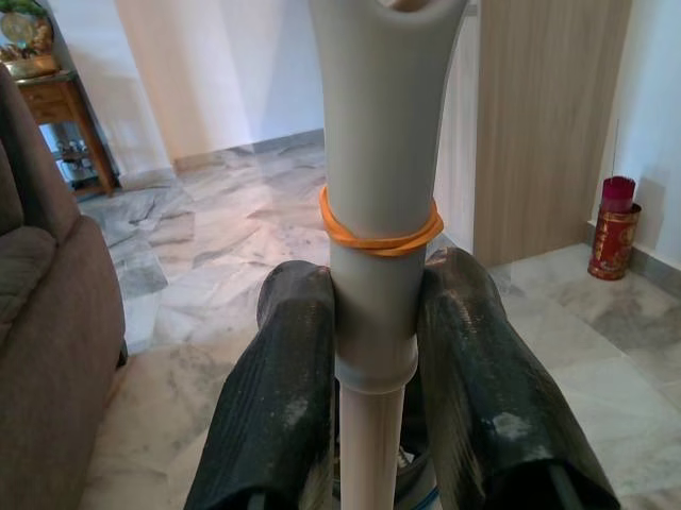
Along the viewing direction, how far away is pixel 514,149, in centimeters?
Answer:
122.4
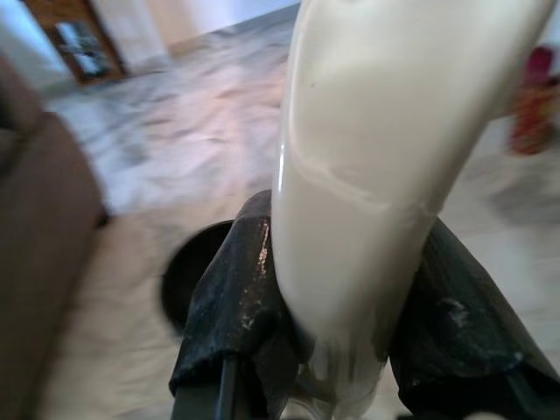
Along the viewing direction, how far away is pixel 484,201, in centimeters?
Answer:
97.9
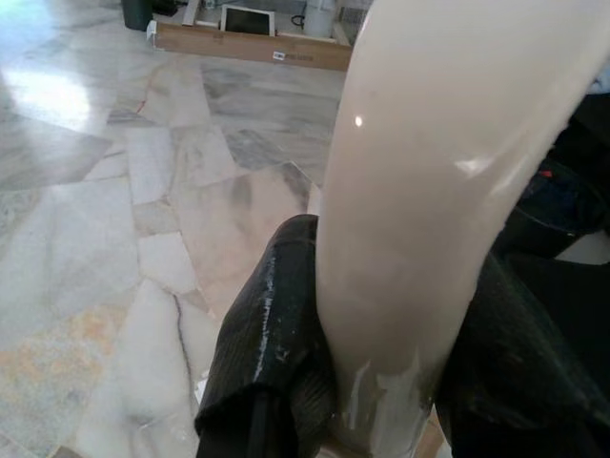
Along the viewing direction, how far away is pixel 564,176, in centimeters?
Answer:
92.0
